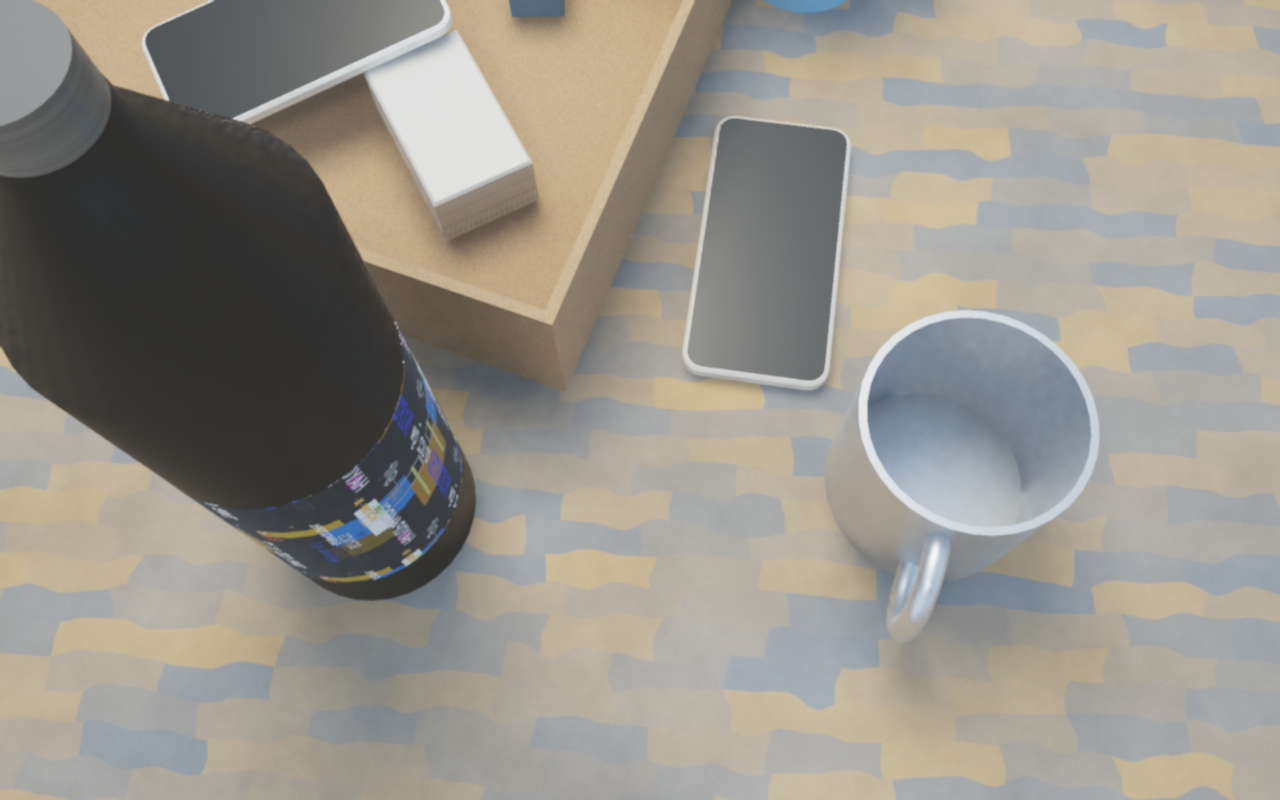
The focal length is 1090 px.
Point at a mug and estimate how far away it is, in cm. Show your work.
Location: (957, 452)
Opposite edges: (845, 536), (1062, 351)
Apparent span = √((1062 - 845)² + (536 - 351)²) = 285 px
Real span ≈ 11.9 cm
Distance = focal length × real span / apparent span = 1090 × 11.9 / 285 = 45.5 cm
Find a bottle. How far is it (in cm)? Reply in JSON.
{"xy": [216, 321], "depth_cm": 25.0}
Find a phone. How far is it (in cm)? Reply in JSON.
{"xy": [281, 49], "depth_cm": 52.8}
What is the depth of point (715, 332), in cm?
51.4
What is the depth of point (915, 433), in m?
0.499
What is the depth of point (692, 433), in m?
0.505
